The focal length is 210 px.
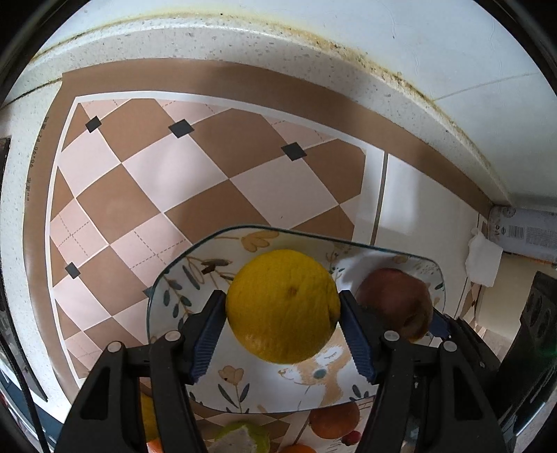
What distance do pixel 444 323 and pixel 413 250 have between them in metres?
0.083

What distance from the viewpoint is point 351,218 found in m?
0.164

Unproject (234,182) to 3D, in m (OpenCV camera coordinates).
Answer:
(-0.031, -0.037, 0.138)

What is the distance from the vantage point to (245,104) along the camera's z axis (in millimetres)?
132

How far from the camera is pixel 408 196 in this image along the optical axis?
0.179 m

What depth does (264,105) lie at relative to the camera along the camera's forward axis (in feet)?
0.443

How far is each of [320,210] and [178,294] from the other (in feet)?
0.374

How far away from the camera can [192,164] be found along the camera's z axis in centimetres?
12.9

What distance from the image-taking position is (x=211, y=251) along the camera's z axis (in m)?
0.117

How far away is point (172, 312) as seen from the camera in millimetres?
117

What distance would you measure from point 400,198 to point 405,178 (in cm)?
2.2

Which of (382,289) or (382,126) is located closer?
(382,289)

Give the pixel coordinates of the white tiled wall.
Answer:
(434, 45)

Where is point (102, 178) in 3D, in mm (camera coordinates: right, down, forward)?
(-129, -43, 110)

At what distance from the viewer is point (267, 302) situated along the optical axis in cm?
8.5

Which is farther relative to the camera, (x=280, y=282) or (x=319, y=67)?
(x=319, y=67)

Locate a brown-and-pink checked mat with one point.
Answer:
[195,167]

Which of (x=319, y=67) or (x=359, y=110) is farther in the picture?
(x=359, y=110)

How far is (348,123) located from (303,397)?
0.243 metres

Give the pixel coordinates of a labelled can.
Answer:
(525, 233)
